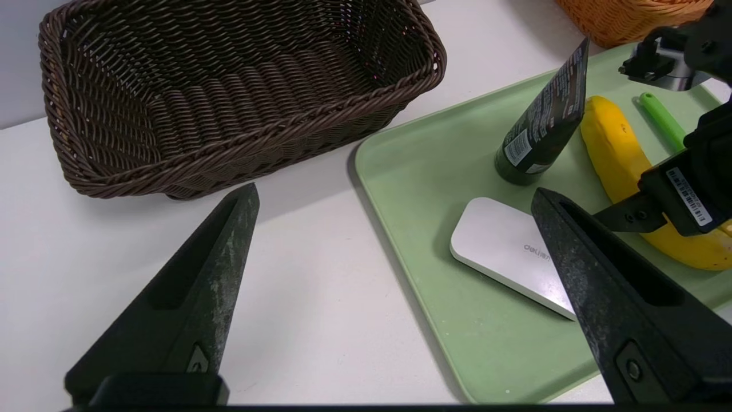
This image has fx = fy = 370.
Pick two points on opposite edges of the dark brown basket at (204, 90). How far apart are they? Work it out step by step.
Real size ≈ 27.3 cm
Edge pixels: (44, 99), (411, 99)
Size in the image = 411 - 44 = 367 px
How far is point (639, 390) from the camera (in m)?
0.075
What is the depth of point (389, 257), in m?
0.328
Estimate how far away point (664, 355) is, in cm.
6.7
